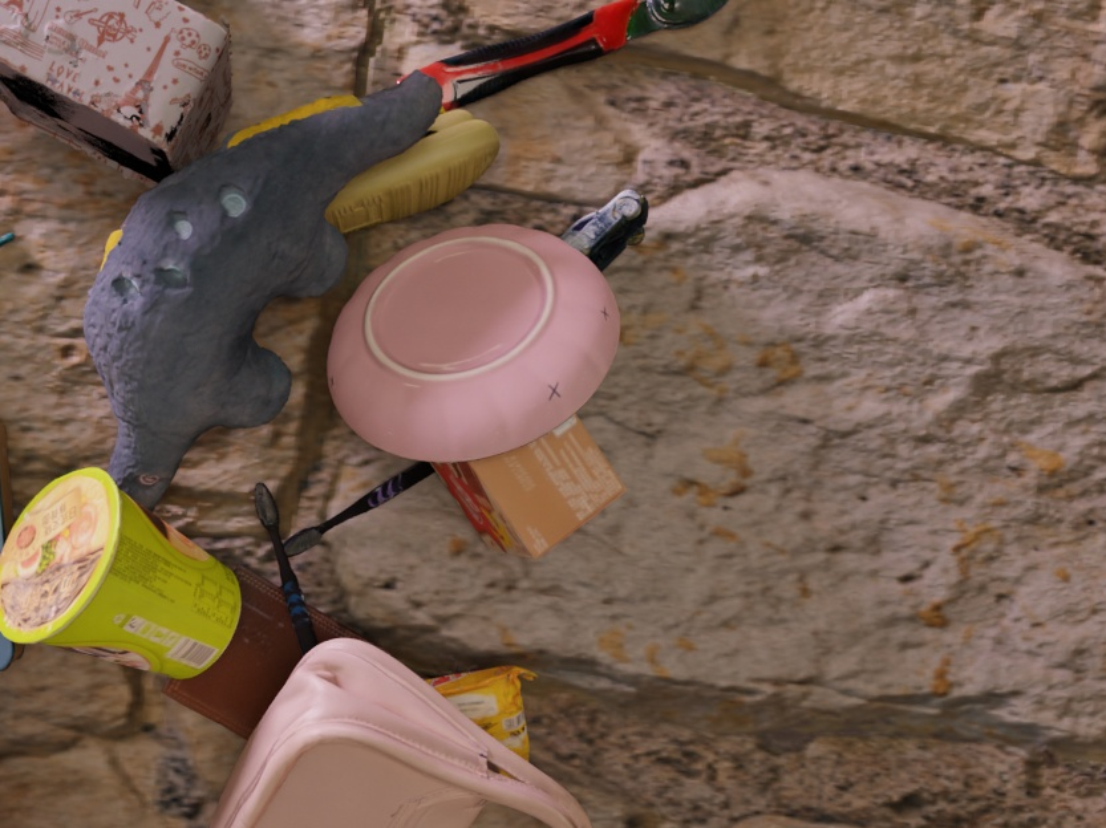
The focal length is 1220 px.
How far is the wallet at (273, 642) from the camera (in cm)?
81.7
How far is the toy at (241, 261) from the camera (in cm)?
73.5
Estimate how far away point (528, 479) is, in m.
0.76
